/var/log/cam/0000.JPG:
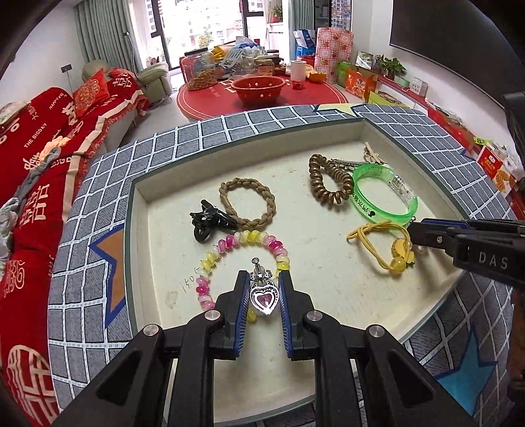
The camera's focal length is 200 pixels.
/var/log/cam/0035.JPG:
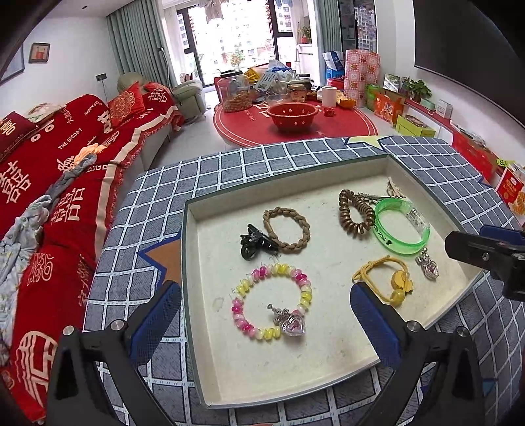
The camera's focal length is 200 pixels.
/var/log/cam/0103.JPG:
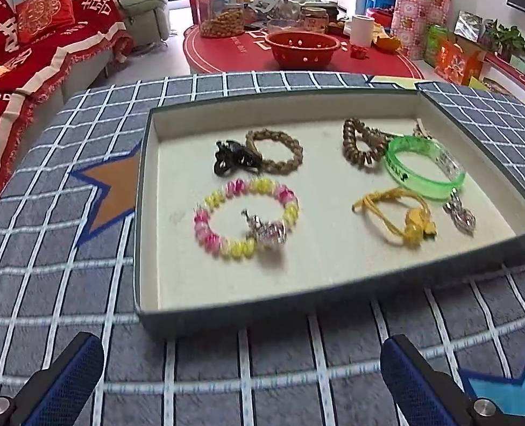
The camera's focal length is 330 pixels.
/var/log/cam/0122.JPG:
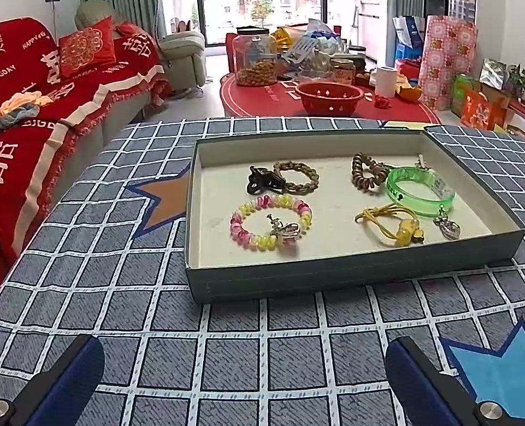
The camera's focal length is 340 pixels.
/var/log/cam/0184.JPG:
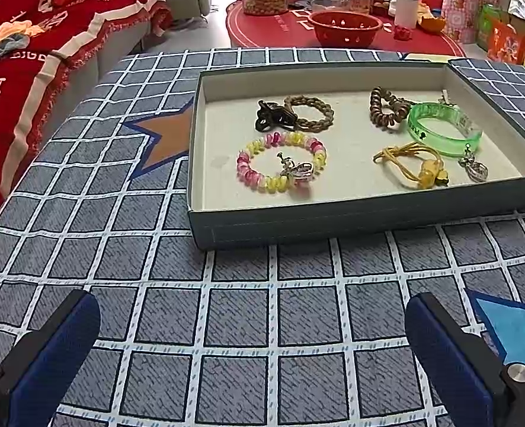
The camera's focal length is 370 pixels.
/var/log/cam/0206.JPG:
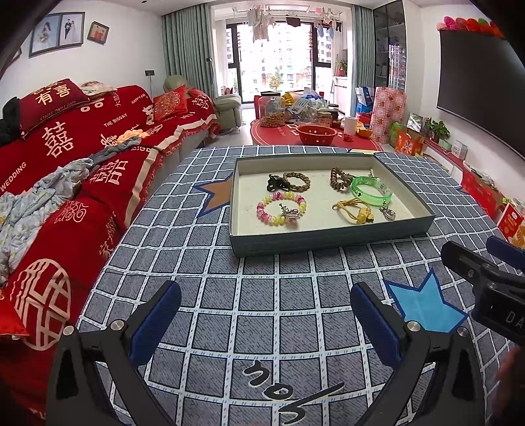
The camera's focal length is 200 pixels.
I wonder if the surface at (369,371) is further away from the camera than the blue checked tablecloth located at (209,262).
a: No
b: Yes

a

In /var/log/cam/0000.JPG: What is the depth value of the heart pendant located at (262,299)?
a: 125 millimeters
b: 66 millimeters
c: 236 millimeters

a

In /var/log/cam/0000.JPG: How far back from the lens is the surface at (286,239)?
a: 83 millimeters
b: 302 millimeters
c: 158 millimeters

c

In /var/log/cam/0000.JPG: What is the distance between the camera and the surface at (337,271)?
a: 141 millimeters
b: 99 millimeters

a

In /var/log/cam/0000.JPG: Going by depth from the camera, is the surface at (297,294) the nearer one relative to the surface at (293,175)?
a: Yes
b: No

a

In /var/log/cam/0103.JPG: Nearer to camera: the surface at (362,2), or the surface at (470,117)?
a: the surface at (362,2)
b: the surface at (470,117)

b

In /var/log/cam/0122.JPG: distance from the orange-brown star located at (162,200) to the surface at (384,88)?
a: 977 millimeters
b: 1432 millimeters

a

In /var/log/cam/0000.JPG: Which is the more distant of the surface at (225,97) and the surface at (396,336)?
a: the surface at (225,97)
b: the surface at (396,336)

a

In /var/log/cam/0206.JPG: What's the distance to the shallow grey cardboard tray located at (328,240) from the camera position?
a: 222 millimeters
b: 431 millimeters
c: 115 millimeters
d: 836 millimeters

a

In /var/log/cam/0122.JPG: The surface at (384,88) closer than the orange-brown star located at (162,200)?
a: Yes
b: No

b

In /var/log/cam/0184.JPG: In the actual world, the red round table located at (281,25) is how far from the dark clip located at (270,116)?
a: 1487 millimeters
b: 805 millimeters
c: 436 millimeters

b

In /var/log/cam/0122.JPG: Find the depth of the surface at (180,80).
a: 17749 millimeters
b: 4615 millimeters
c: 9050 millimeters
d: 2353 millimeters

d

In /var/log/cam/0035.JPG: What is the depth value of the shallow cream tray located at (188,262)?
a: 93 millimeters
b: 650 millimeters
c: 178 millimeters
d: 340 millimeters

c

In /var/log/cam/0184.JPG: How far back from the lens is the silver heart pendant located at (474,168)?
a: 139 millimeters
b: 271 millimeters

b

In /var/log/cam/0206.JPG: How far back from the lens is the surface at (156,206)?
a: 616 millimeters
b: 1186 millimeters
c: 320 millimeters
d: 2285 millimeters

c

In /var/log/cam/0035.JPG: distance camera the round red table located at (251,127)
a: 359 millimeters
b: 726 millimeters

b

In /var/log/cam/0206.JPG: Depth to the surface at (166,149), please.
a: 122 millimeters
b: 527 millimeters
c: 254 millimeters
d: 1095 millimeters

d

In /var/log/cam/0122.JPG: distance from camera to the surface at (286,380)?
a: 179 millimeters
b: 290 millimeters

a

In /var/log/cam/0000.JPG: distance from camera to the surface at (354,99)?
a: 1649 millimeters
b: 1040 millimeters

a

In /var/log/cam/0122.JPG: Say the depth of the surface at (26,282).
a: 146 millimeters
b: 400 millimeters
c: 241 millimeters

c

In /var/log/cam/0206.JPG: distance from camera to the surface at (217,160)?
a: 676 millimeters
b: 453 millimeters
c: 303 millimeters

b

